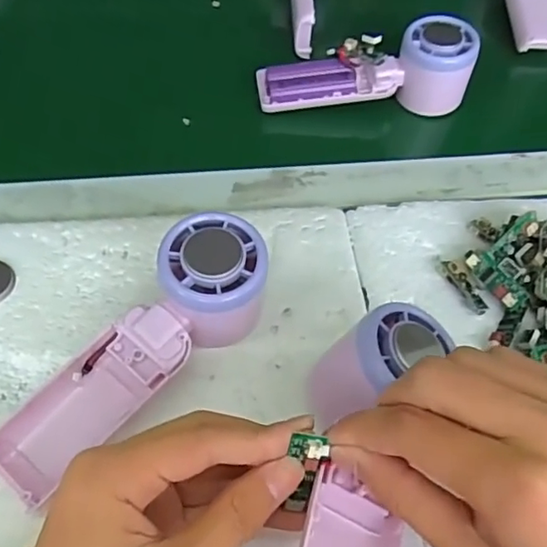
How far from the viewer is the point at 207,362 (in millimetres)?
319

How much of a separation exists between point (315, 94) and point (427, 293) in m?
0.18

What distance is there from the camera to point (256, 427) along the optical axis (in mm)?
238

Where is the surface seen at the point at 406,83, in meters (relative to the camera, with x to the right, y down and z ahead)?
(0.103, -0.148, 0.453)

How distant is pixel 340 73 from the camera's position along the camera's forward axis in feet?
1.45

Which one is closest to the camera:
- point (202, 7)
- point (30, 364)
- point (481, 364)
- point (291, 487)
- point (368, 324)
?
point (481, 364)

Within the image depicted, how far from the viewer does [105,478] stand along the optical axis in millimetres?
211

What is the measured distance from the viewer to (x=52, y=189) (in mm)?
392

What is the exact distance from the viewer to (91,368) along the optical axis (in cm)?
29.7

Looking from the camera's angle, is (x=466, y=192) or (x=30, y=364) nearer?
(x=30, y=364)

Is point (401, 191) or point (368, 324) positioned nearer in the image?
point (368, 324)

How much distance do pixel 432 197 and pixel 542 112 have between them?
0.575 feet

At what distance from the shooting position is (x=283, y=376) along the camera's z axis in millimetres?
321

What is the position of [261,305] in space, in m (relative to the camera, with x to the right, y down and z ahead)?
(-0.007, 0.019, 0.343)

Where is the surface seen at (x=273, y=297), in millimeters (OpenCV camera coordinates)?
(0, 14, 346)

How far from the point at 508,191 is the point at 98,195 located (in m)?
0.29

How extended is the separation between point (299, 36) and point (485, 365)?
34.4cm

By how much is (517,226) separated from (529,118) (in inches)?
7.60

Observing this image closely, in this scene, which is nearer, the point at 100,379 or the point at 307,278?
the point at 100,379

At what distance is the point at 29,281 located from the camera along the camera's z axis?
0.34 m

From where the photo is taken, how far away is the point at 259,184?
0.41 m

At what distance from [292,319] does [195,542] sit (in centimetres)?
15.1

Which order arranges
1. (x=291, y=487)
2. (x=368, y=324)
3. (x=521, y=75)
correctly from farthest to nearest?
(x=521, y=75) > (x=368, y=324) > (x=291, y=487)
